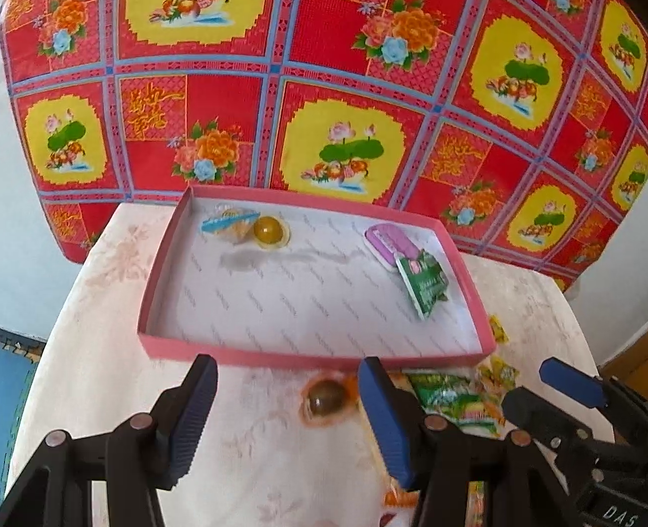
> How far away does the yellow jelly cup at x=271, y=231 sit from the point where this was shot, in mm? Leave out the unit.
279
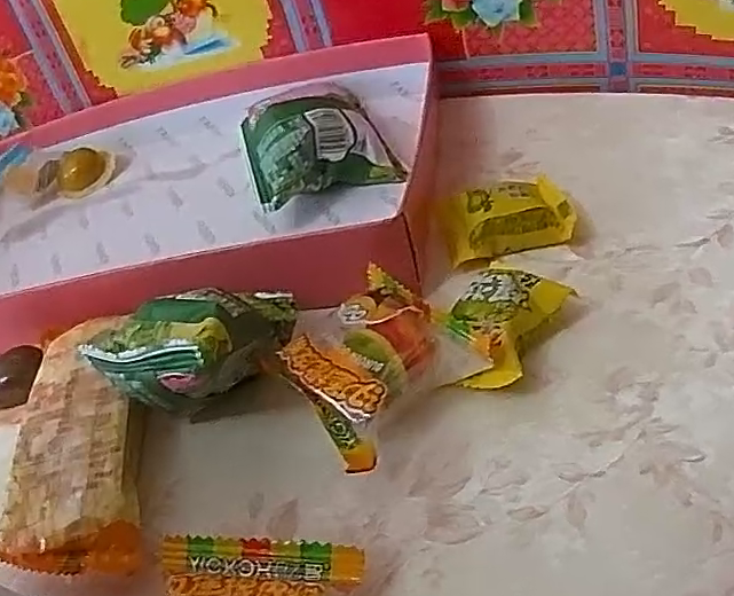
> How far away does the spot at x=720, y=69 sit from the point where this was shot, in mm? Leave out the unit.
311
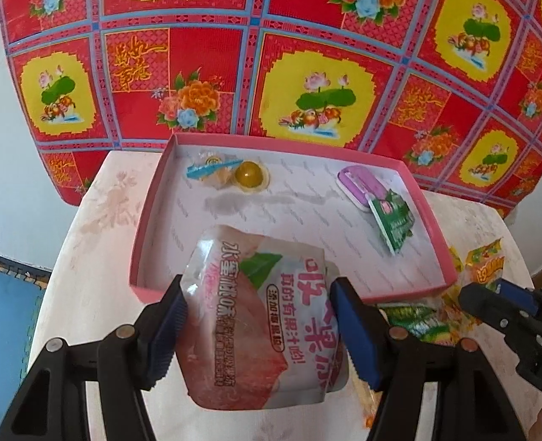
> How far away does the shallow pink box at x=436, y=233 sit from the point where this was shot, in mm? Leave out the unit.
236
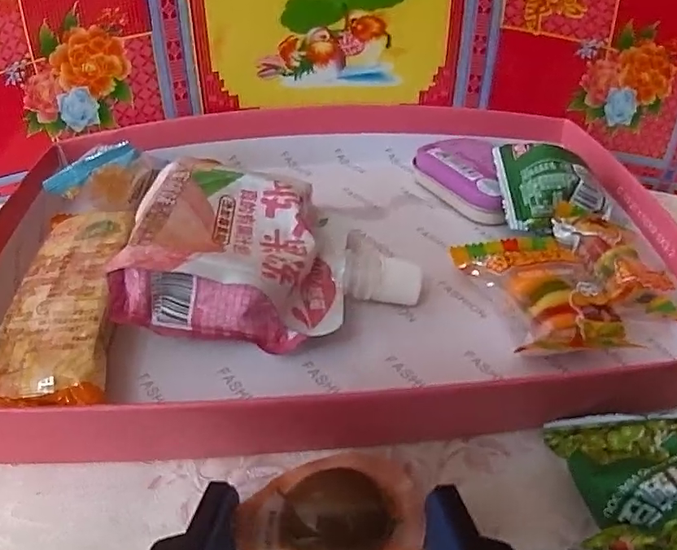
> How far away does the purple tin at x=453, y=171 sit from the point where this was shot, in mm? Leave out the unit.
221
